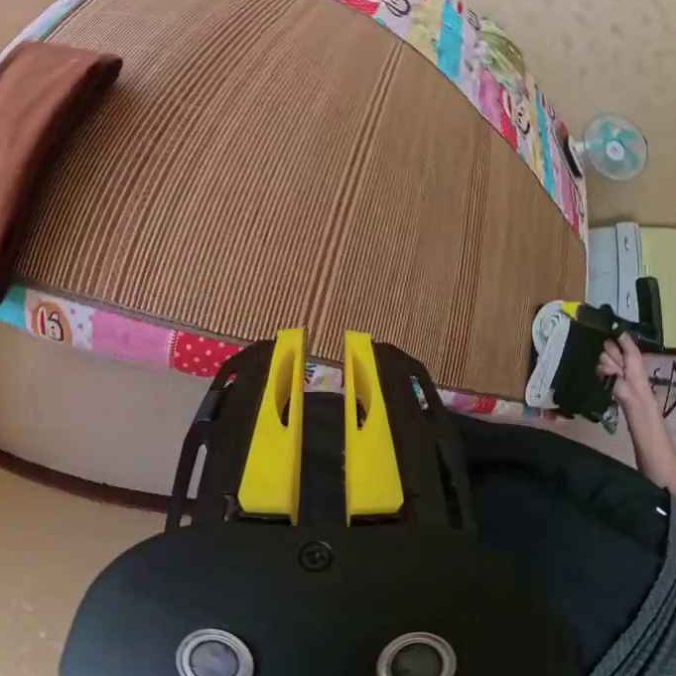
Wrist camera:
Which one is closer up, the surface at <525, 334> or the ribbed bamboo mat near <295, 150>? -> the ribbed bamboo mat near <295, 150>
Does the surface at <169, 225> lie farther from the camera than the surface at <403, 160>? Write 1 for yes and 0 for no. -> 0
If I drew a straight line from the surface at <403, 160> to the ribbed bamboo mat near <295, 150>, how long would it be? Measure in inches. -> 9.4 inches
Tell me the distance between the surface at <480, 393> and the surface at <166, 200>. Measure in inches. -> 32.6 inches
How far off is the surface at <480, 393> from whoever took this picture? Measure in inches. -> 27.5 inches
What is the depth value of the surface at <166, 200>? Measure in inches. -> 14.1 inches
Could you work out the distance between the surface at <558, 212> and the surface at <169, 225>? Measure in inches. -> 54.4 inches
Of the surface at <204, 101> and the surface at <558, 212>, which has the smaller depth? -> the surface at <204, 101>
